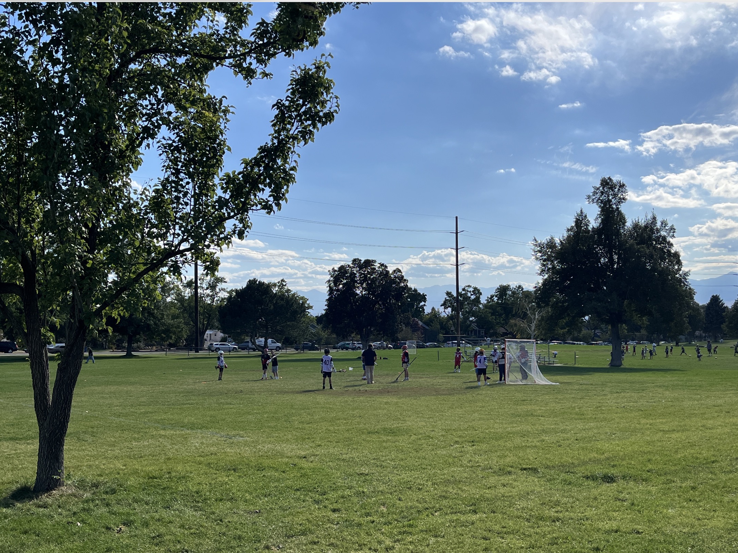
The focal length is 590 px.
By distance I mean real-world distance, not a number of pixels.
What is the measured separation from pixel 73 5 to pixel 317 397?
17528 millimetres

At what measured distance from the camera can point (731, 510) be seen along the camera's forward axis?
7.77 metres

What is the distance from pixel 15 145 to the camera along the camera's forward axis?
9.10 meters

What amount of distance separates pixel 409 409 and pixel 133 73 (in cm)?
1299

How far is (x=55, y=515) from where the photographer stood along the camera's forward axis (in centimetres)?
819

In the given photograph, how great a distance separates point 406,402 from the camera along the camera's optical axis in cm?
2106

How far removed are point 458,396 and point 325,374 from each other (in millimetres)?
6596

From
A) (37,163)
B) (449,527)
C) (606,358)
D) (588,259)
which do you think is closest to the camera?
(449,527)

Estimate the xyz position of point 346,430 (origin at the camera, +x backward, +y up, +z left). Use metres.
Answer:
(-14.48, -3.77, 0.54)

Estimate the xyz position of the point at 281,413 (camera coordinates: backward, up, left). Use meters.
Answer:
(-17.85, -4.14, 2.64)

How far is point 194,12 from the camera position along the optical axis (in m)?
9.24

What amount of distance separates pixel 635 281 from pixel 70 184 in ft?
159

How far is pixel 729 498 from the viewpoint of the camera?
8.27 m

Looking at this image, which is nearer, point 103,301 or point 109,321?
point 103,301

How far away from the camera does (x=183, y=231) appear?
931 centimetres

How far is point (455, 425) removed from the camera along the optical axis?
49.9ft

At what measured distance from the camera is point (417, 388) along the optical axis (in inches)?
1049

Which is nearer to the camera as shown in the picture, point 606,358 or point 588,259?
point 588,259

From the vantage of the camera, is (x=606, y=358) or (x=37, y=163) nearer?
(x=37, y=163)

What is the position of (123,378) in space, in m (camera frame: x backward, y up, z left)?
(-34.64, -5.99, 14.31)

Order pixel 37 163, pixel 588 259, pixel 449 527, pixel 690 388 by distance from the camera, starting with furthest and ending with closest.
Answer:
1. pixel 588 259
2. pixel 690 388
3. pixel 37 163
4. pixel 449 527

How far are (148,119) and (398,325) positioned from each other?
68057 millimetres

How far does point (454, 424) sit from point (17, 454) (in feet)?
32.6
